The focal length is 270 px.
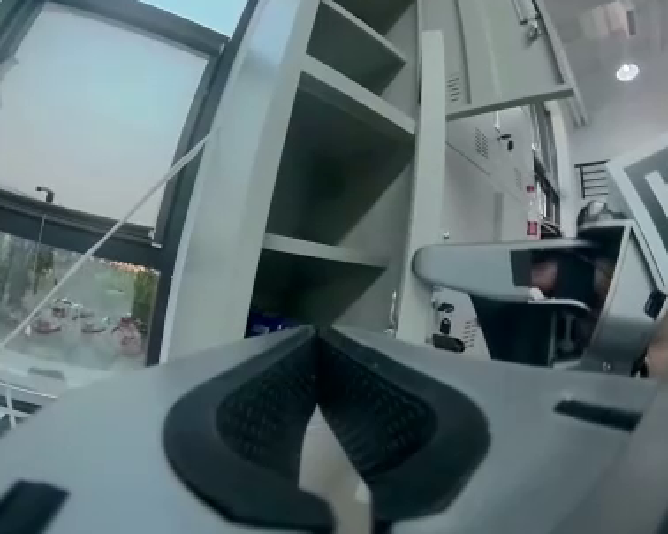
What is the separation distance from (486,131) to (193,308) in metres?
0.779

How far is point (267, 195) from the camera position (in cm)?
27.6

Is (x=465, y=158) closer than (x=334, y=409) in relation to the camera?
No

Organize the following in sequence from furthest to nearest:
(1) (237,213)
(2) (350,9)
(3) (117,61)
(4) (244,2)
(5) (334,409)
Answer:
(4) (244,2) → (3) (117,61) → (2) (350,9) → (1) (237,213) → (5) (334,409)

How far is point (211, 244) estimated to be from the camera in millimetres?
373

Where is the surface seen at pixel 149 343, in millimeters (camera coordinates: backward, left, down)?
(-810, 614, 290)

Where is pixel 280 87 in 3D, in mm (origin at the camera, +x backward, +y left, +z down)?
(-263, 63, -209)

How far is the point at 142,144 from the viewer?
0.724 metres

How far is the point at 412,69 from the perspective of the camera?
0.455 metres

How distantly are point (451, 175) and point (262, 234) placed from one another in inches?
15.63

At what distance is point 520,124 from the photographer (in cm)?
78.0

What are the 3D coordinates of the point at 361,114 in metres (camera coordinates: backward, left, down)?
(-0.364, -0.045, -0.232)

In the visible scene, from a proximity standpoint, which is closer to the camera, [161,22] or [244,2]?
[161,22]

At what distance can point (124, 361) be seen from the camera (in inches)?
32.51

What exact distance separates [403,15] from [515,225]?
668mm

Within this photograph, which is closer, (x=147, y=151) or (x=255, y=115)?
(x=255, y=115)

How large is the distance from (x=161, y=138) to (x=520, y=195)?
4.058 ft

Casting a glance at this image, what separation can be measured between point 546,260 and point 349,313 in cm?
44.5

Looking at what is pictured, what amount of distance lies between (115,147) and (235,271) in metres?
0.847

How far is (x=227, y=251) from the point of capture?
0.290 metres

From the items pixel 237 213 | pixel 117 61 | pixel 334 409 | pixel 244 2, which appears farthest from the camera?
pixel 244 2

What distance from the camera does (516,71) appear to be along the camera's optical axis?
0.302 meters

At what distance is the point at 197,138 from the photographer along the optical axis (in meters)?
0.782
